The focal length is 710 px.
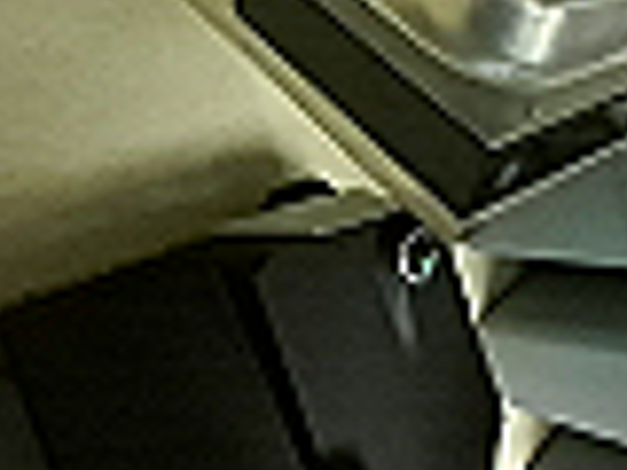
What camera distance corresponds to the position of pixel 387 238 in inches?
28.02

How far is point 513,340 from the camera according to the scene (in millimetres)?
1148

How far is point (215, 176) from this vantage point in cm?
92.0

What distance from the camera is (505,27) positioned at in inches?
9.66

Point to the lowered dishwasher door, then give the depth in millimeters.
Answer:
(568, 27), 252 millimeters

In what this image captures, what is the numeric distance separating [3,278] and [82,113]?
7.60 inches

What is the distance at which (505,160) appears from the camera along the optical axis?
245 millimetres

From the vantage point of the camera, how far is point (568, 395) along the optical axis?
3.603 ft

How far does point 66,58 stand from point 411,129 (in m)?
0.665

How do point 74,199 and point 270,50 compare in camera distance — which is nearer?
point 270,50

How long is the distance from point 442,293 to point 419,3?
0.517 m

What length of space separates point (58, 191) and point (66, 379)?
0.292 meters

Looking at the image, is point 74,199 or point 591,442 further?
point 591,442

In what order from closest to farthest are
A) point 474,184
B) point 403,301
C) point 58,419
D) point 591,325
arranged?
1. point 474,184
2. point 58,419
3. point 403,301
4. point 591,325

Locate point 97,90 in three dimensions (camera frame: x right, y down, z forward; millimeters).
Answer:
(-236, -163, 848)

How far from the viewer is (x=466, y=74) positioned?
258mm

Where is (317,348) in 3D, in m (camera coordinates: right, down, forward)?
(0.006, 0.104, 0.661)

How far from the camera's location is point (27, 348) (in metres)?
0.587
